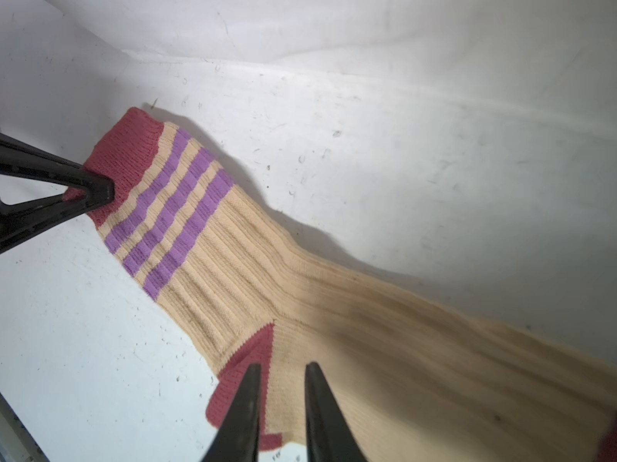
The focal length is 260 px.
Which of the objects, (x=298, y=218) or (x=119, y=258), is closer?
(x=298, y=218)

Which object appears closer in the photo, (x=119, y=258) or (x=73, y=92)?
(x=119, y=258)

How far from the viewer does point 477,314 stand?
0.114 m

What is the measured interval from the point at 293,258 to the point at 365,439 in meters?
0.081

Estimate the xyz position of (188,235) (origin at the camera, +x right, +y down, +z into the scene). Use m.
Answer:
(-0.072, 0.002, 0.148)

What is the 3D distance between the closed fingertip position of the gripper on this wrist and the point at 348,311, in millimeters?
43

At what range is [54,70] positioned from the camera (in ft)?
0.687

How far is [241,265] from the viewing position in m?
0.138

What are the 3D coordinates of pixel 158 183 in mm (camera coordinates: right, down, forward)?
(-96, -29, 156)

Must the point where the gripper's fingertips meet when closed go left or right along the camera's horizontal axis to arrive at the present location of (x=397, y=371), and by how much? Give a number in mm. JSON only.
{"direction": "right", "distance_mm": 48}

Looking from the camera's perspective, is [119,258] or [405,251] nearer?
[405,251]

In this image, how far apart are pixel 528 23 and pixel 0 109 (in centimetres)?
43.2

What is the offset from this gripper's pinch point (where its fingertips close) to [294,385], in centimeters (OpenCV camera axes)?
(0.3, 2.1, 3.2)

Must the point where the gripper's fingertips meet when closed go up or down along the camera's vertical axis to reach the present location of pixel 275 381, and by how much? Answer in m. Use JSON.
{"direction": "down", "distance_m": 0.020}

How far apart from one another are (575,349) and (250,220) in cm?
13.9

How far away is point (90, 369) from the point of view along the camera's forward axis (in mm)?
183

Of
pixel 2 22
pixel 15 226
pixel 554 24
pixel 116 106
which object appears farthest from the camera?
pixel 2 22

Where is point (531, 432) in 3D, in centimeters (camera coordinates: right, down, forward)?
(7.9, 6.8, 10.3)

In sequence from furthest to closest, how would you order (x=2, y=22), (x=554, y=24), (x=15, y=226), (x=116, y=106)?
(x=2, y=22), (x=116, y=106), (x=15, y=226), (x=554, y=24)

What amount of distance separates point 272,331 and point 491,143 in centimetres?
12.5

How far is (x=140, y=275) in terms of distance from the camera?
15.5cm

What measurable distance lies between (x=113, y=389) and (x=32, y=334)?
0.110 metres

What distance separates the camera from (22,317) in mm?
212

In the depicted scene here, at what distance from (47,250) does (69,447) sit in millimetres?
150

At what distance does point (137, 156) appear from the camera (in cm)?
15.9

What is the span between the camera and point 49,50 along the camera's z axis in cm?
21.4

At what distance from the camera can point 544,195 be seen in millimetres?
108
